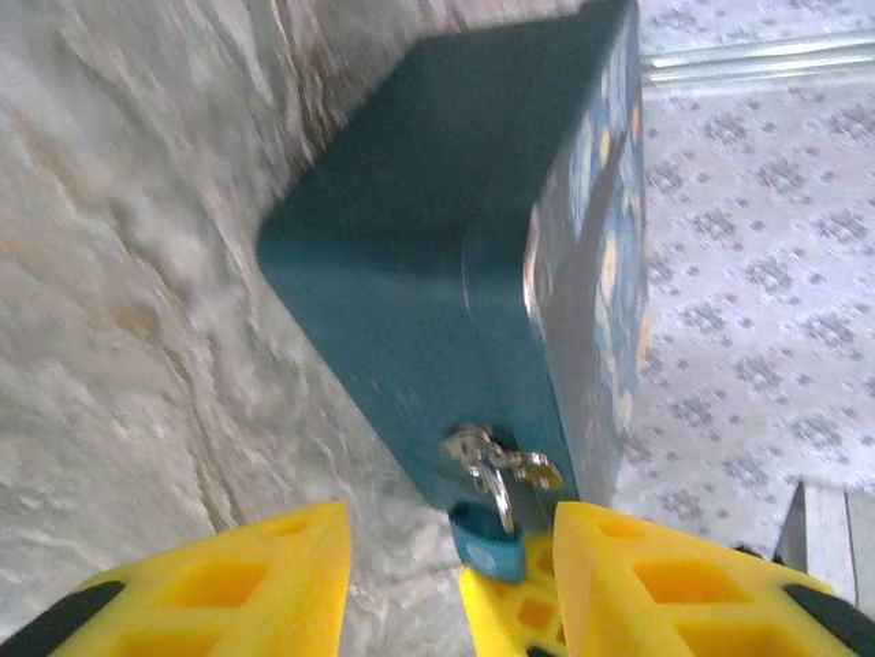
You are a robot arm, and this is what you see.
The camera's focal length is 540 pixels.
- Compute the lateral displacement of the padlock from the center of the fingertips.
- right: 1.2 centimeters
- How much farther forward along the gripper's pointing direction is the box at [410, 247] than the fingertips?
- 4.0 centimeters
- In the wrist camera's image, what's the vertical gap between the box and the gripper's pointing direction?
- up: 3.9 centimeters
- Tell me how far into the scene the padlock sits, measured from the camera.
- 16.8 centimeters
- Vertically, in the tool's frame, how far is it from the tool tip's line to the padlock?
- down: 6.2 centimeters
- How far do I need to slide sideways to line up with the box?
- left: 0.9 centimeters
